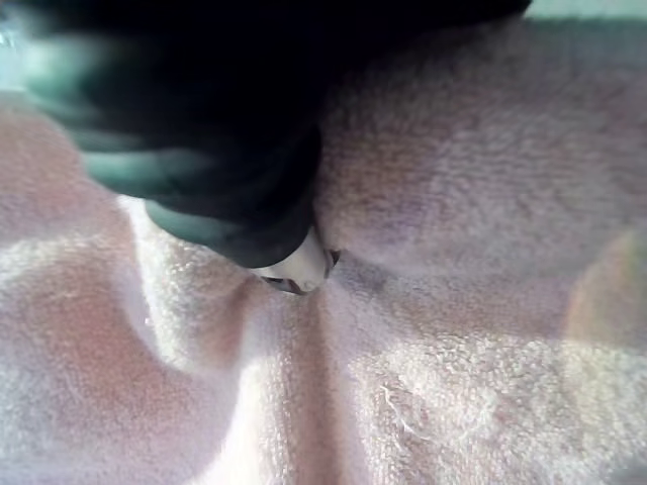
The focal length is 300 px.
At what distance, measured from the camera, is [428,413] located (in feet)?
0.313

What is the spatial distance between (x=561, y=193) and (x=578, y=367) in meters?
0.057

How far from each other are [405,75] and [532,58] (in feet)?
0.113

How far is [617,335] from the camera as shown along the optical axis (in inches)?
3.95

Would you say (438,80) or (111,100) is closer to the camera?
(111,100)

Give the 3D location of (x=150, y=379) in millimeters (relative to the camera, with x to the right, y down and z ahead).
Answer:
(-59, 45, 108)

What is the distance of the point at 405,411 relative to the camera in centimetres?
9.7

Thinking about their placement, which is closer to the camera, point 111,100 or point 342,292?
point 111,100

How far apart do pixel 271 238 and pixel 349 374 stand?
0.056m

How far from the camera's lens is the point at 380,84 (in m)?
0.081

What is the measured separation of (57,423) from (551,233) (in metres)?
0.176

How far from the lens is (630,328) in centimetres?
10.0

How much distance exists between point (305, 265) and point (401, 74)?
57 millimetres

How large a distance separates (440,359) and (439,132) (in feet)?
0.223

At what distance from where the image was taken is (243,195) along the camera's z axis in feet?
0.203

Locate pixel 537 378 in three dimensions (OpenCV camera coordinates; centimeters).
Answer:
(7.1, 4.0, 9.6)

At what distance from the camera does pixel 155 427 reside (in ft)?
0.356

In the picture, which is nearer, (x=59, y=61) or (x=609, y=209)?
(x=59, y=61)

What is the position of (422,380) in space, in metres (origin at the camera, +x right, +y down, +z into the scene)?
(0.034, 0.040, 0.096)

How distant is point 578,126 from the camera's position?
8.6cm

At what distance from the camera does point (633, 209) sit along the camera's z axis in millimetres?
91
